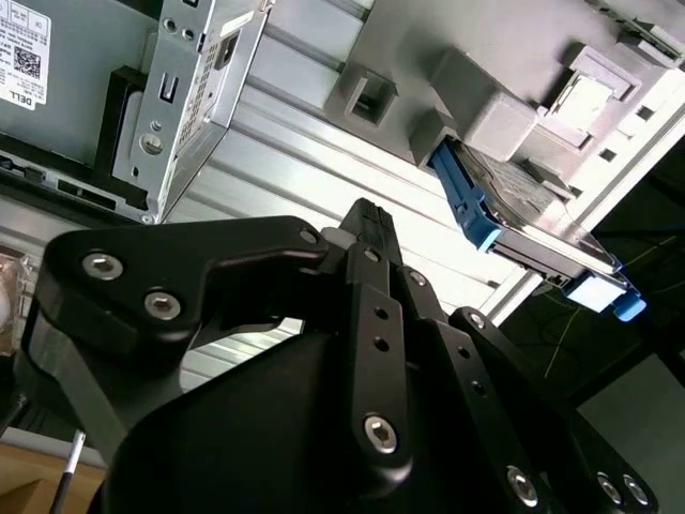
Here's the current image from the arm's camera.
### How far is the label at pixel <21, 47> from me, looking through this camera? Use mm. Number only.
174

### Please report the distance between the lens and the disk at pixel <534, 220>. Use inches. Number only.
9.6

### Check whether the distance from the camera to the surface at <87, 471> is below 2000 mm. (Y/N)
Y

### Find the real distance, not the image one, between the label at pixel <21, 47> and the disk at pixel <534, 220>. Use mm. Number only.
263

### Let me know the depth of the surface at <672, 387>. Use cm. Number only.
151.6

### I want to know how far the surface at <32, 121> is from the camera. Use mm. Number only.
190

